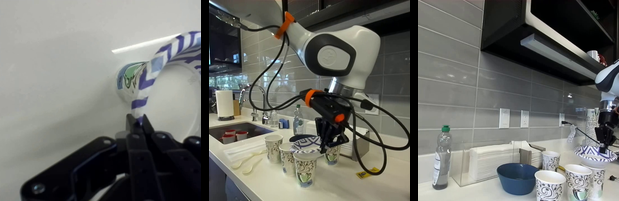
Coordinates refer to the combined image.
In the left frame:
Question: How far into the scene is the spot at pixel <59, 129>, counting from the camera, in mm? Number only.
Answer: 306

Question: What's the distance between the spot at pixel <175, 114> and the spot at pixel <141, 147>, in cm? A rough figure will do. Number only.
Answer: 12

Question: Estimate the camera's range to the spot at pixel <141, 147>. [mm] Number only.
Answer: 111

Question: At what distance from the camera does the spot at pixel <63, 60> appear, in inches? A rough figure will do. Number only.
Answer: 11

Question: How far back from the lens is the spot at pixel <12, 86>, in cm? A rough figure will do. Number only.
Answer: 27

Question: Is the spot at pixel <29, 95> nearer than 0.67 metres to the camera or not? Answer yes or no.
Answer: Yes.

